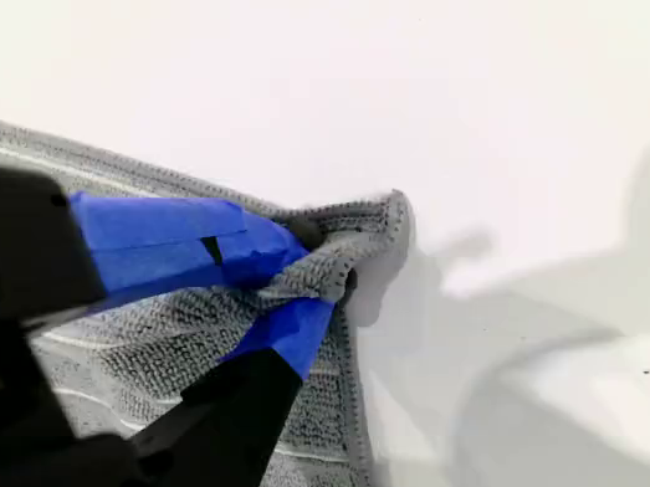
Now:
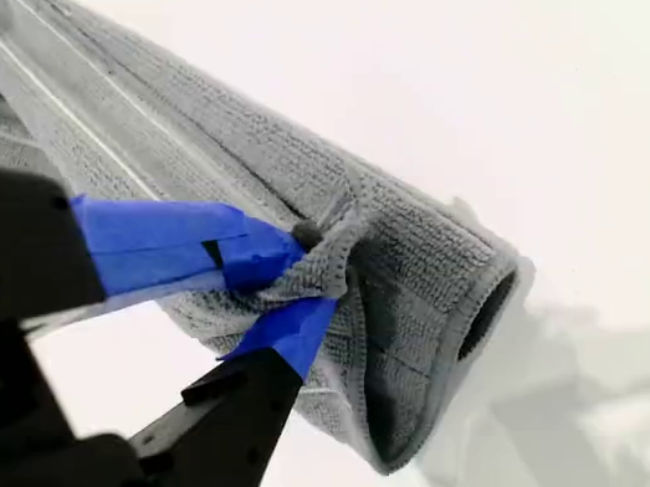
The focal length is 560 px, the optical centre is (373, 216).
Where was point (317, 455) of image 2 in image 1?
out of view
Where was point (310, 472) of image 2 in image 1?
out of view
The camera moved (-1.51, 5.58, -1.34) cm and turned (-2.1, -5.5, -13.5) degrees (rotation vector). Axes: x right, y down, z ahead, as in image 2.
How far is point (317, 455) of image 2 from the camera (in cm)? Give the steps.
Match in image 1: out of view, so can't triangulate
Estimated depth: about 22.7 cm
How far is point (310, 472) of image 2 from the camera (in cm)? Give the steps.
Match in image 1: out of view, so can't triangulate
Estimated depth: about 23.1 cm
